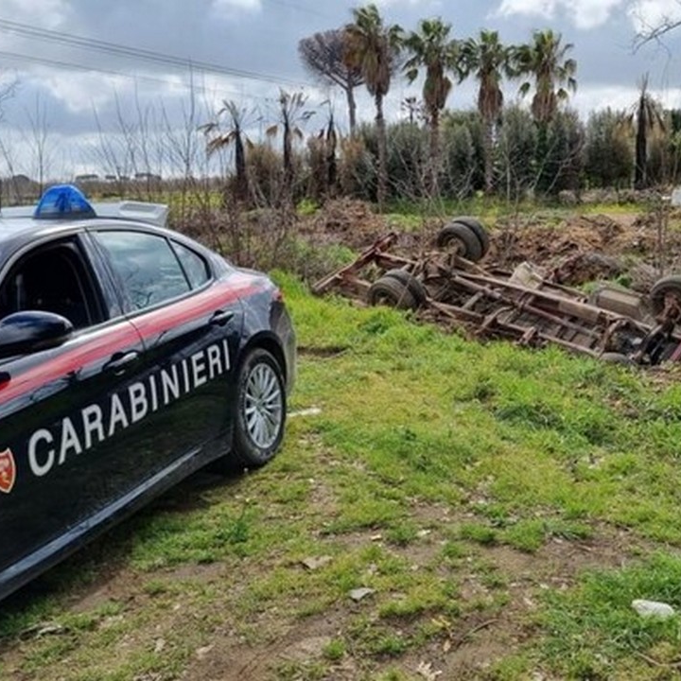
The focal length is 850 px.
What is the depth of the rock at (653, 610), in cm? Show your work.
Endpoints: (630, 606), (676, 613)
Real span: about 18.6 cm
Span in pixels = sqrt((676 - 630)^2 + (613 - 606)^2) = 47 px
Distance = focal length * real span / span in pixels = 850 * 18.6 / 47 = 336.4 cm
